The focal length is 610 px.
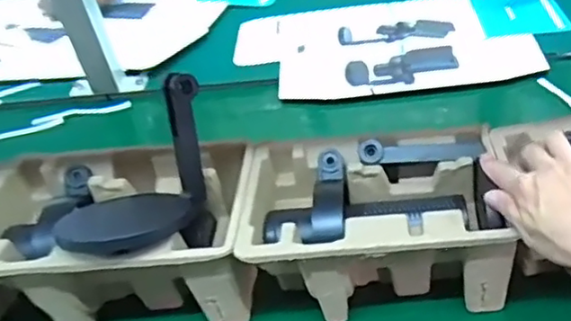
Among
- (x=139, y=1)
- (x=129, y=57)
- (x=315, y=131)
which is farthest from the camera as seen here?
(x=139, y=1)

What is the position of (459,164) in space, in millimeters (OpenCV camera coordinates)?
(150, 3, 507)

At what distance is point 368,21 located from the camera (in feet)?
3.104

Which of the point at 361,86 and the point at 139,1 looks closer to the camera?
the point at 361,86

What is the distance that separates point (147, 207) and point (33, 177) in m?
0.146

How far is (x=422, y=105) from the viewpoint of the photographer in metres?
0.768

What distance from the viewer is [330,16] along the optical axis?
992mm

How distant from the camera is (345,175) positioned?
535mm

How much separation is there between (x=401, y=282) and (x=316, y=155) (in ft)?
0.451

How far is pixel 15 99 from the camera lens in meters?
0.909

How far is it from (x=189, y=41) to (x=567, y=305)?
26.48 inches

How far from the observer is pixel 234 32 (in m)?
0.969

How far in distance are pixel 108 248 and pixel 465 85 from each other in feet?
1.620

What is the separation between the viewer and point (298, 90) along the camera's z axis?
816mm

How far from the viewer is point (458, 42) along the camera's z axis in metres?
0.853

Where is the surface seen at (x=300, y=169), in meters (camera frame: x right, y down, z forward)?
(0.017, 0.009, 0.560)

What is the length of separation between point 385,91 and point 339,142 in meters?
0.258

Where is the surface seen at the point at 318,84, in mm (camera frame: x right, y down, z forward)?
(48, -99, 817)

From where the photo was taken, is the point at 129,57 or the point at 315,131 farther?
the point at 129,57

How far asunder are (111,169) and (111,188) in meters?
0.030

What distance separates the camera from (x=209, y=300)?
0.528 metres

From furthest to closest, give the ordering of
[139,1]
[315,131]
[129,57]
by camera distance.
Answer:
[139,1] → [129,57] → [315,131]

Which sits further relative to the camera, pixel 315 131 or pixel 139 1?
pixel 139 1
